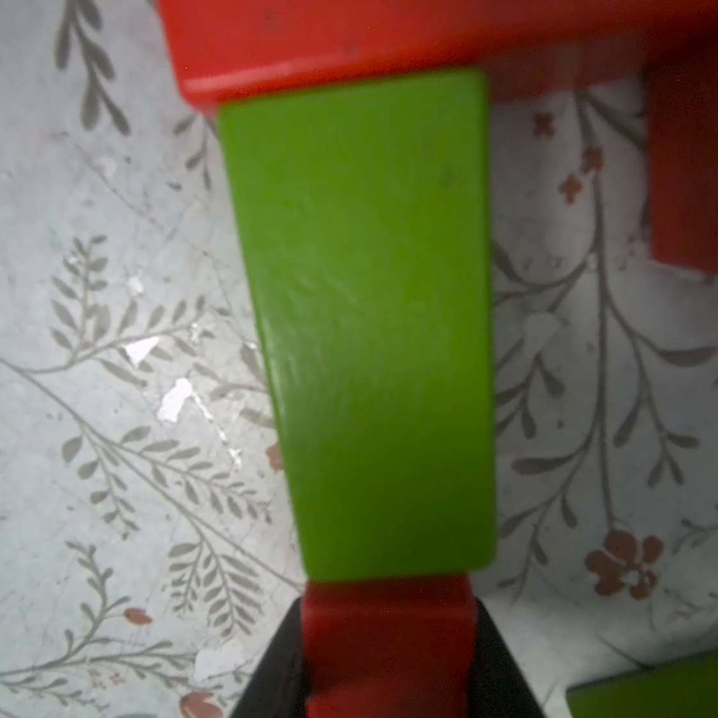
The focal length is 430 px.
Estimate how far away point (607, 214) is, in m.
0.076
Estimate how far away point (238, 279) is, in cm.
8.1
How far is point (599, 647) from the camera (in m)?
0.108
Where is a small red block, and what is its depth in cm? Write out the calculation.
Position in the image: (388, 621)
Edge pixels: (307, 672), (469, 672)
Apparent size = 469 - 307 = 162 px
Actual size ≈ 2.6 cm
Depth = focal length · actual size / apparent size = 430 · 2.6 / 162 = 6.9 cm
